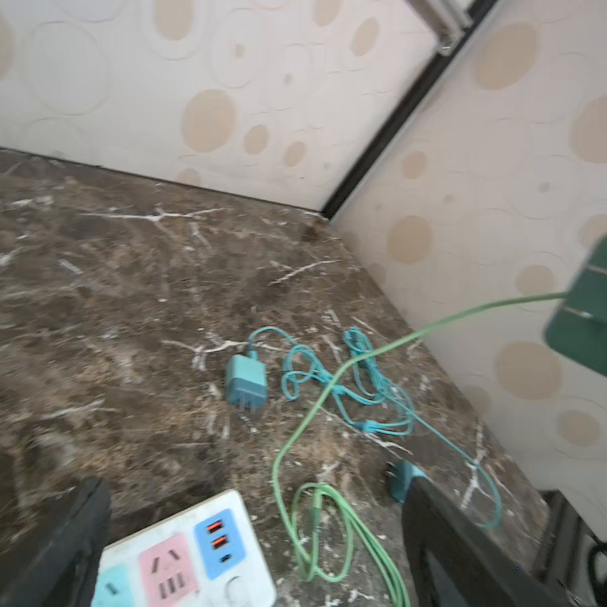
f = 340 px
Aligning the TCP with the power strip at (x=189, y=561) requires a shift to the left.
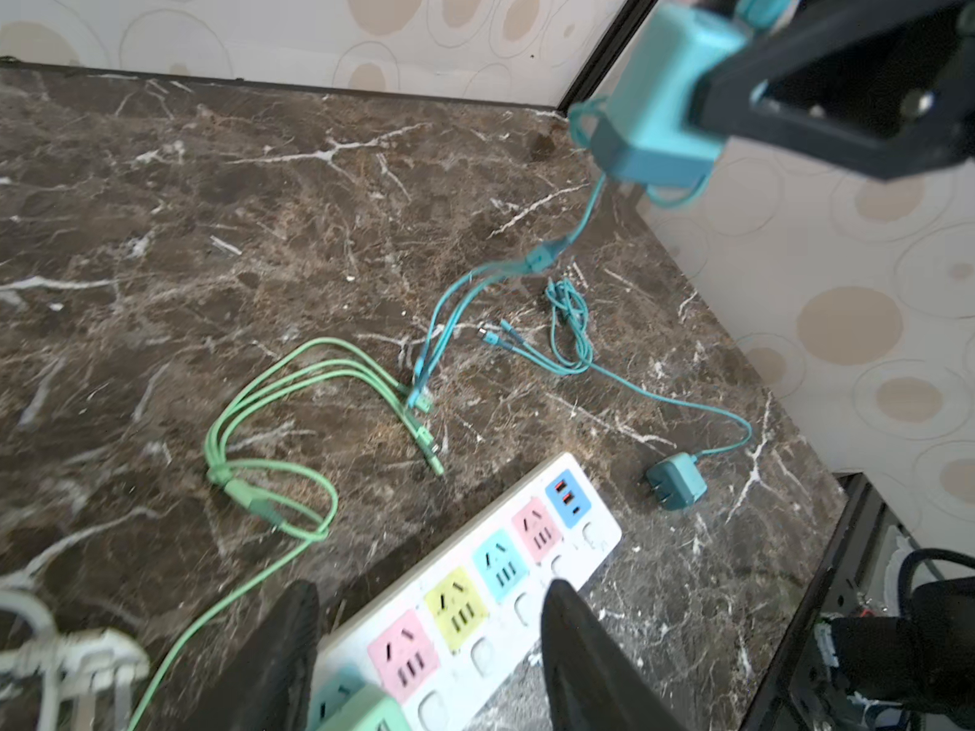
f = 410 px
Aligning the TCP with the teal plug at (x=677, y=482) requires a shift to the right.
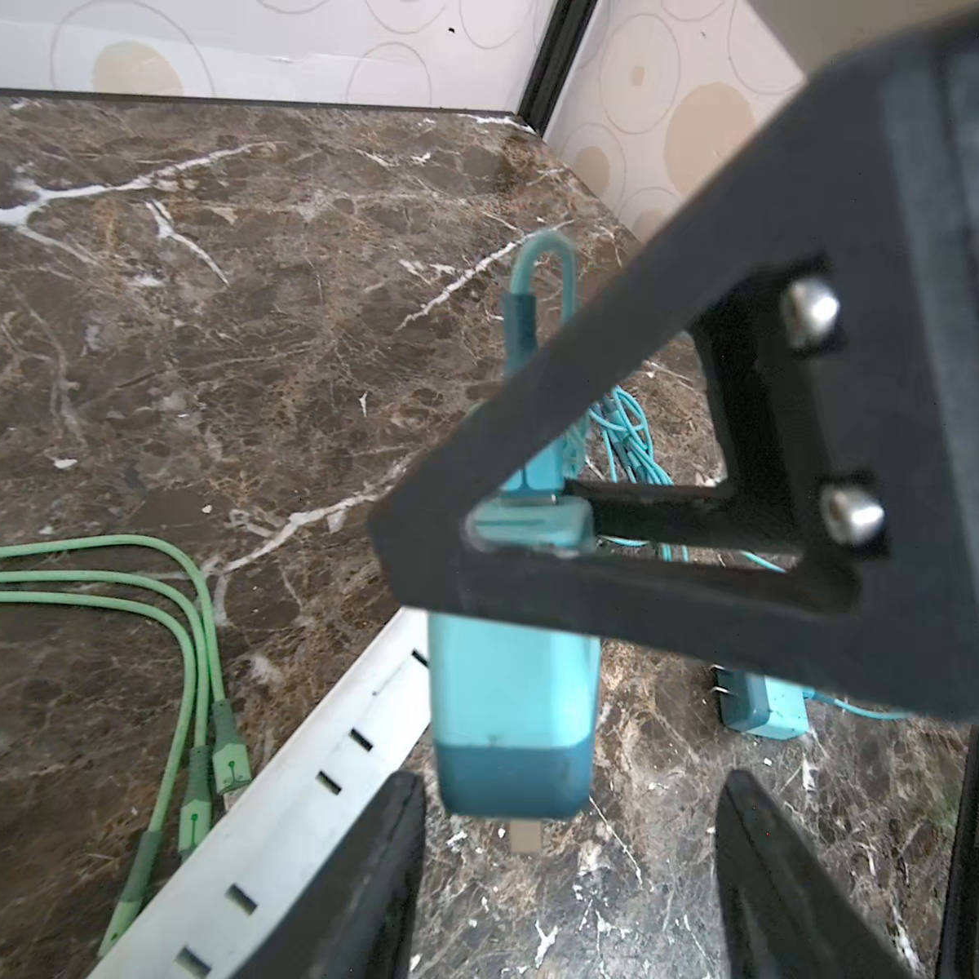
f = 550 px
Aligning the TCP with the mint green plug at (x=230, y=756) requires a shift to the left.
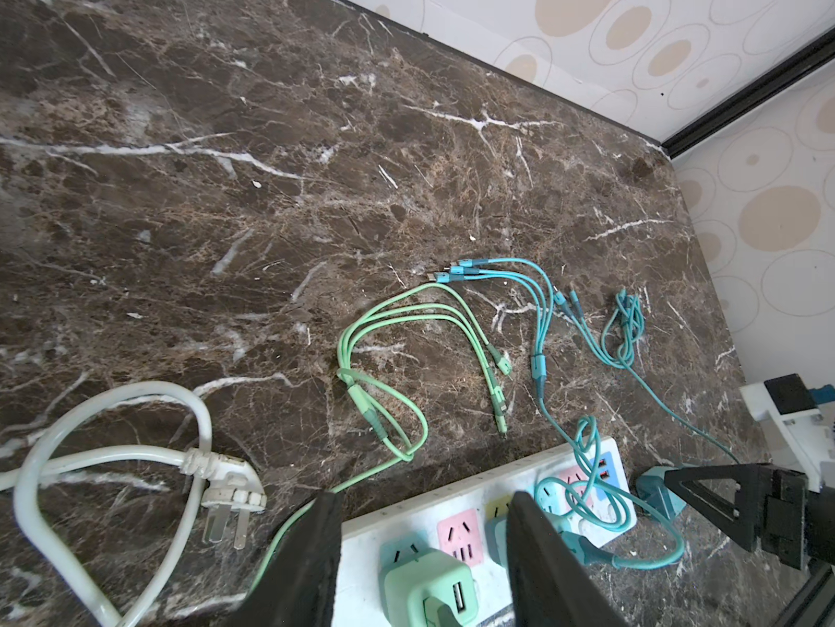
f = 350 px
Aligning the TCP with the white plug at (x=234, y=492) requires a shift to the left.
